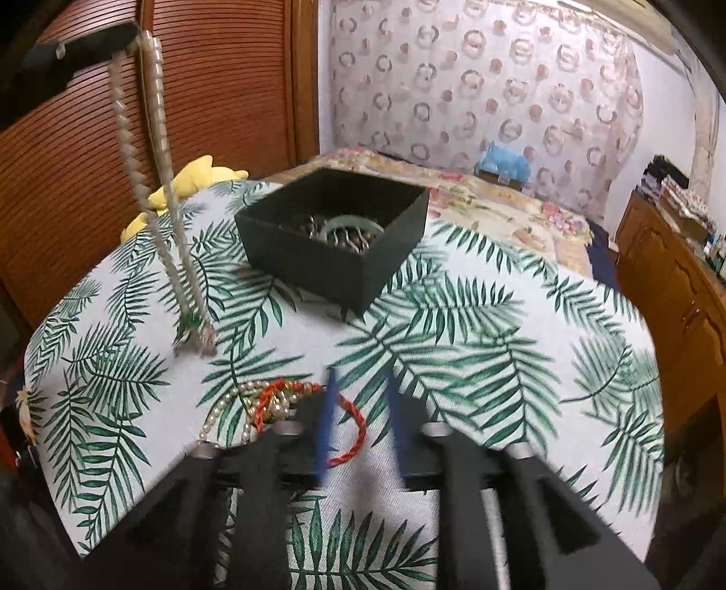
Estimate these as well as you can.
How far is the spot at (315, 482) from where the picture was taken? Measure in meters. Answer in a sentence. The depth of the spot at (315, 482) is 0.060 meters.
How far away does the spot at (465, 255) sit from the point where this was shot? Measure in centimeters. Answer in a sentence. From where the picture was taken, the spot at (465, 255) is about 26.5 centimeters away.
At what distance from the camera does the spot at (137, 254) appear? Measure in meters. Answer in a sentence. In this image, the depth of the spot at (137, 254) is roughly 0.286 meters.
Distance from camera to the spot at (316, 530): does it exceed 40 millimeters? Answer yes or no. yes
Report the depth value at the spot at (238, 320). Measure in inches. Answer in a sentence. From the lens, the spot at (238, 320) is about 8.2 inches away.
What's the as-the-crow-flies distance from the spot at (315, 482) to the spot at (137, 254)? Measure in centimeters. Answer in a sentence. Measured point to point, the spot at (315, 482) and the spot at (137, 254) are 38.7 centimeters apart.
